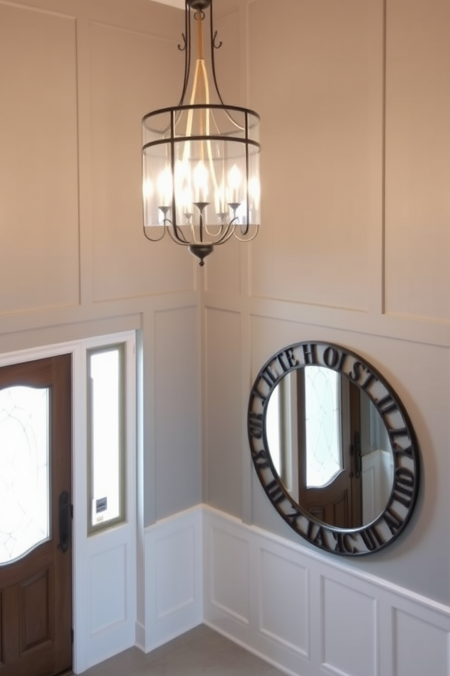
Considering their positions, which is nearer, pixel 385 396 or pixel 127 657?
pixel 385 396

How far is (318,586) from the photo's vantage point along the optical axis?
3.68m

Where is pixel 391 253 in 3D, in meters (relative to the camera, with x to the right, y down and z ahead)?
(0.78, -0.40, 3.17)

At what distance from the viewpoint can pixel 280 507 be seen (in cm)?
382

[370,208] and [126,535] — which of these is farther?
[126,535]

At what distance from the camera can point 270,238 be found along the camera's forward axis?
3.74 m

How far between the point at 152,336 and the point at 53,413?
2.39 ft

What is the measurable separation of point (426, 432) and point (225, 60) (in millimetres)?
2362

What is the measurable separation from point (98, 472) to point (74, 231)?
1.42 meters

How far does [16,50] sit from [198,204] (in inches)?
67.3

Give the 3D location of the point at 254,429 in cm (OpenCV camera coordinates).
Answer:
(17, 52, 394)

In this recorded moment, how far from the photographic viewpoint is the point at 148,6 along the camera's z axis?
3829 millimetres

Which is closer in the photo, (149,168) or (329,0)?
(149,168)

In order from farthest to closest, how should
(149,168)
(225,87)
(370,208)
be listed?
(225,87) → (370,208) → (149,168)

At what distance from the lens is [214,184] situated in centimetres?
225

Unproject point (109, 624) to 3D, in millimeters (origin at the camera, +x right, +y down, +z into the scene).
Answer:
(-686, 1700, 4091)

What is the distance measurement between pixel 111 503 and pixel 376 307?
1.98 m

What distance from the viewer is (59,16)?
11.2ft

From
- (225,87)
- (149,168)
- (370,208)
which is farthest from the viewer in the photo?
(225,87)

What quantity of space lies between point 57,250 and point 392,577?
2.34 m

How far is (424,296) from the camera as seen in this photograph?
3.06 m

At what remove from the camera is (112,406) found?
13.2 ft

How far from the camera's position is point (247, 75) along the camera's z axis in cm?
375
